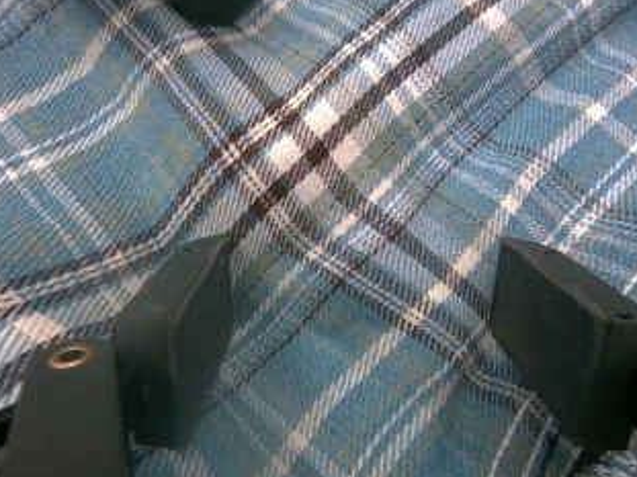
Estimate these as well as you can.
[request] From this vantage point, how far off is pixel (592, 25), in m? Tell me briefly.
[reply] In this image, the depth of pixel (592, 25) is roughly 0.120 metres.
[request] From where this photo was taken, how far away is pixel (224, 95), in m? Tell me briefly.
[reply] Pixel (224, 95) lies at roughly 0.105 metres from the camera.
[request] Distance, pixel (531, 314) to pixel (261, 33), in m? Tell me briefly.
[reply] The vector from pixel (531, 314) to pixel (261, 33) has a length of 0.091 metres.
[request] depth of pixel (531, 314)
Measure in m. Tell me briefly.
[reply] Pixel (531, 314) has a depth from the camera of 0.075 metres.
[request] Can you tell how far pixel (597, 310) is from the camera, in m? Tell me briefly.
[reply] Seen from the camera, pixel (597, 310) lies at a depth of 0.062 metres.
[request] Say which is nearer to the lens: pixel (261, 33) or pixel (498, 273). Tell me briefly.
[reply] Between pixel (261, 33) and pixel (498, 273), the lens is nearest to pixel (498, 273).
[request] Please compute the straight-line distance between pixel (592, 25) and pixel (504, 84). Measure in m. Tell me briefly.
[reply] The actual distance between pixel (592, 25) and pixel (504, 84) is close to 0.033 metres.
